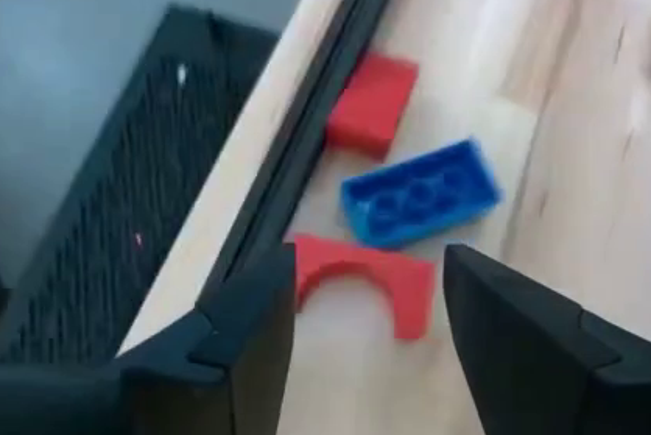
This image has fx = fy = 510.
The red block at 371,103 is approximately 3.0 centimeters in width.
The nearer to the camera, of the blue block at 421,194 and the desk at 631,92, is the blue block.
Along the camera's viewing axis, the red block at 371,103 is 24.1 centimeters out.
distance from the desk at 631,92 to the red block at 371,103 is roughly 14.0 centimeters
